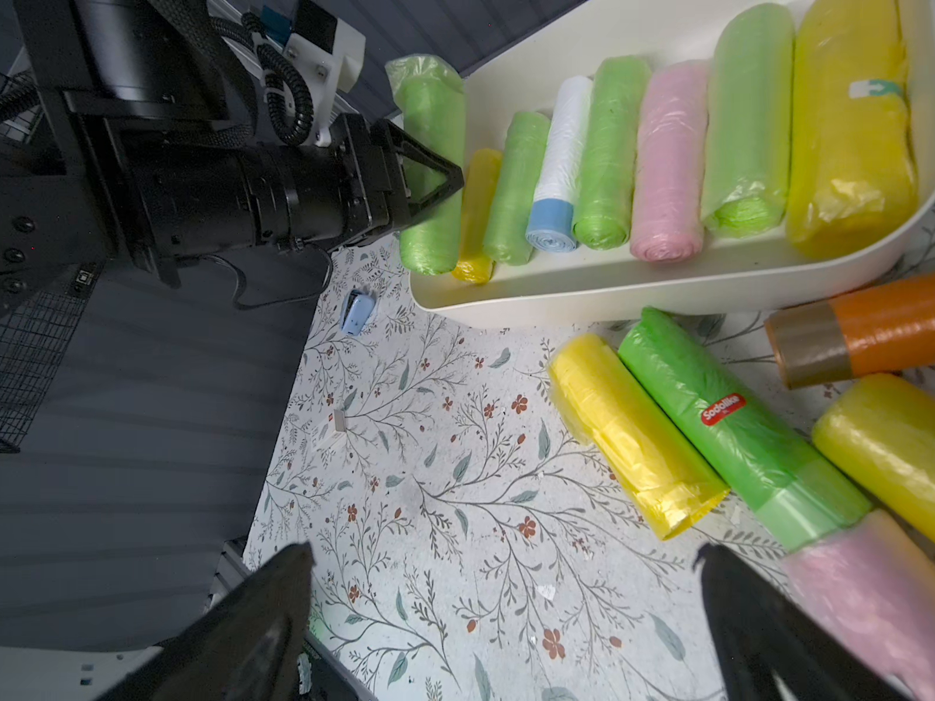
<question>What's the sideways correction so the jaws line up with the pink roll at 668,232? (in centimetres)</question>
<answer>Right: 10.7 cm</answer>
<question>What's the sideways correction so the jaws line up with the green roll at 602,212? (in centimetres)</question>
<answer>Right: 6.9 cm</answer>
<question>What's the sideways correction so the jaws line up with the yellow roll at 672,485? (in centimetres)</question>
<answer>Right: 9.2 cm</answer>
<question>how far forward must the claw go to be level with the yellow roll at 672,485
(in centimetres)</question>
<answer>~10.4 cm</answer>
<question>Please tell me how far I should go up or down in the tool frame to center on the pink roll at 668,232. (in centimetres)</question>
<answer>Up: 3.2 cm</answer>
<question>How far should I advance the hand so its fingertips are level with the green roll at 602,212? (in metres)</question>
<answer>~0.250 m</answer>
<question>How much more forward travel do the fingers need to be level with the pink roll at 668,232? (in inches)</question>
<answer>~8.3 in</answer>
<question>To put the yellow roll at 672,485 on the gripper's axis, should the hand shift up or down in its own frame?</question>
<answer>Down</answer>
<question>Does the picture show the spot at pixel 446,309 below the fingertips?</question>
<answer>No</answer>
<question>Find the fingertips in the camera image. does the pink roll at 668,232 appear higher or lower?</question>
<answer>Higher</answer>
